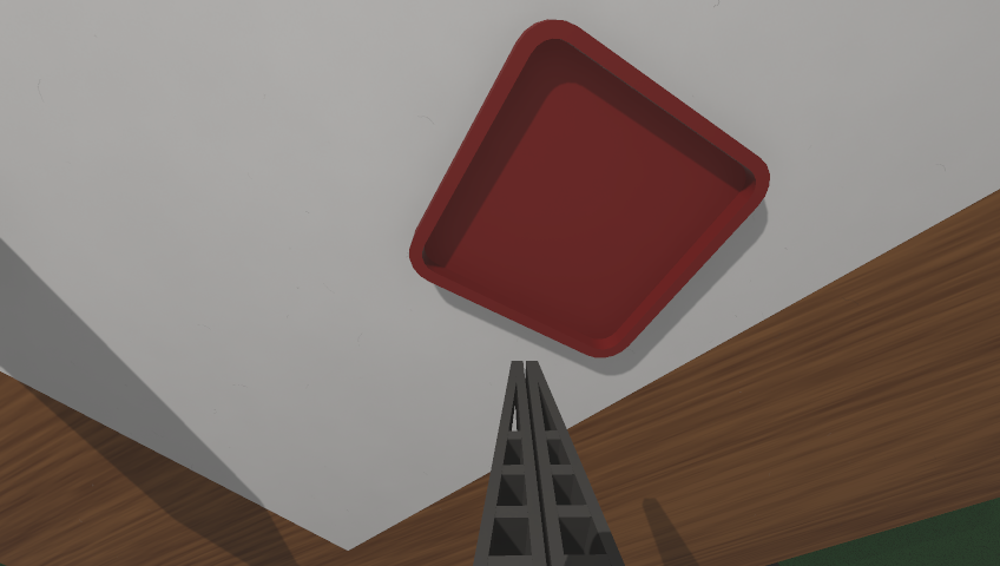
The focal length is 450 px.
Measured sideways from the fingers, the position of the surface at (x=132, y=59) is 14.0 centimetres left.
The forward offset of the tray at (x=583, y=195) from the gripper's fingertips along the tool axis is 9.4 centimetres.
The off-center distance of the tray from the gripper centerline is 3.2 centimetres right.
The fingertips lie closer to one of the surface at (x=472, y=443) and the surface at (x=87, y=245): the surface at (x=472, y=443).
The along-axis distance from the fingertips to the surface at (x=132, y=59) works out to 9.7 centimetres.
